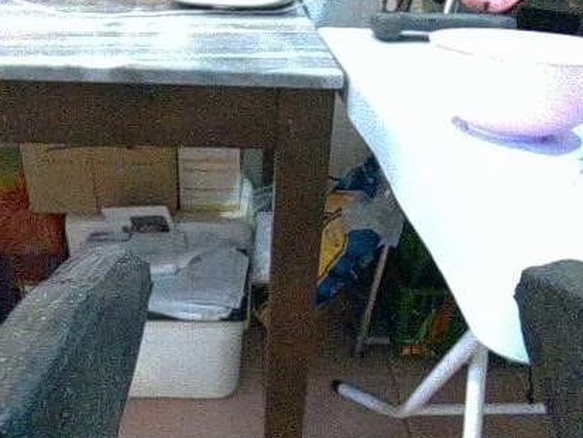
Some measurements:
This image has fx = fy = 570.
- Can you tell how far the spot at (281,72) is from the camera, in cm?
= 59.9
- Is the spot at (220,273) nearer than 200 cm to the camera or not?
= yes
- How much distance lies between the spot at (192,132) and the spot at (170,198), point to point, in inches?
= 22.5
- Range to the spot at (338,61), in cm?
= 68.9
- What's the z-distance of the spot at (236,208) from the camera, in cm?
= 123.8
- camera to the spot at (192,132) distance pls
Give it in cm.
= 65.0
